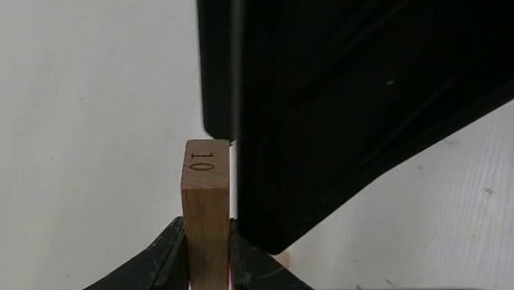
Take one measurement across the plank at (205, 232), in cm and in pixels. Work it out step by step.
Physical size ≈ 1.4 cm
Opposite edges: (185, 232), (228, 232)
Apparent size = 228 − 185 = 43 px
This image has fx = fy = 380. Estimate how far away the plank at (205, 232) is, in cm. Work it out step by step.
Depth = focal length × physical size / apparent size = 380 × 1.4 / 43 = 12.4 cm
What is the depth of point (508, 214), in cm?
33.2
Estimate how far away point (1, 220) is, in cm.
42.7
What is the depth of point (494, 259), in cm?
33.1
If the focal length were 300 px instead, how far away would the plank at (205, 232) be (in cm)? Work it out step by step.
Depth = focal length × physical size / apparent size = 300 × 1.4 / 43 = 9.8 cm
